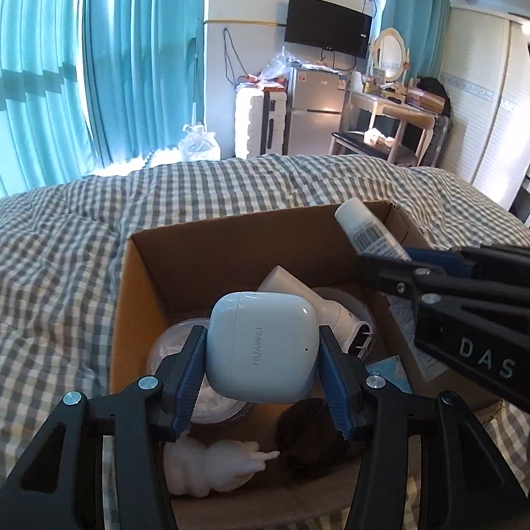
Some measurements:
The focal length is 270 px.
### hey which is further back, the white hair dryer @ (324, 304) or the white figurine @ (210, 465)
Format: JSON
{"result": "white hair dryer"}

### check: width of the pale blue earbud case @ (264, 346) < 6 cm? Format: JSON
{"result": true}

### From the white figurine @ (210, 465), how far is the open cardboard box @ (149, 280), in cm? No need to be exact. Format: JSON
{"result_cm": 15}

